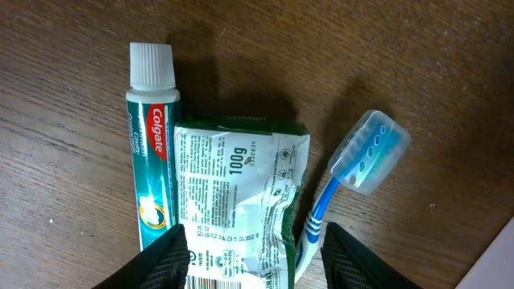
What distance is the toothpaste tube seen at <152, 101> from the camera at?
roughly 10.3 cm

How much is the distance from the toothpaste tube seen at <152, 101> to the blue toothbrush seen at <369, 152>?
roughly 9.4 cm

